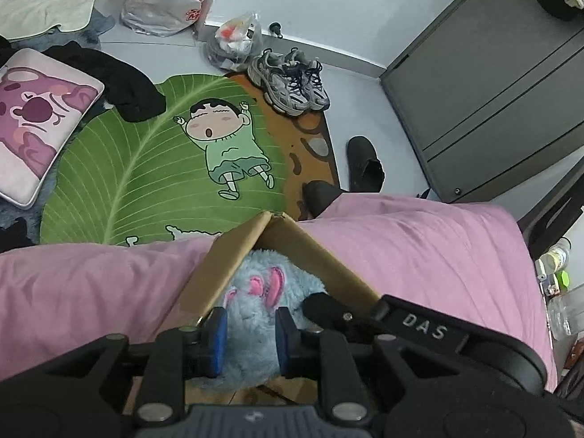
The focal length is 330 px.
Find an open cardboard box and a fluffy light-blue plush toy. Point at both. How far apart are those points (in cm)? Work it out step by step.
Open cardboard box: pixel (238, 242), depth ≈ 17.5 cm
Fluffy light-blue plush toy: pixel (261, 282), depth ≈ 19.4 cm
Difference in the image plane ≈ 2.7 cm
Depth difference = 19.4 − 17.5 = 1.9 cm
Distance = √(difference in the image plane² + depth difference²) = √(2.7² + 1.9²) = 3.3 cm
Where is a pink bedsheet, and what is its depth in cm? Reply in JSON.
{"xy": [32, 294], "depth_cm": 18.8}
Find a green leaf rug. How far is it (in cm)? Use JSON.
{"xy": [130, 171], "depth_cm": 72.7}
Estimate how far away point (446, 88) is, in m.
1.077
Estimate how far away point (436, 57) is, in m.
1.081
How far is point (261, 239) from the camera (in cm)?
20.1
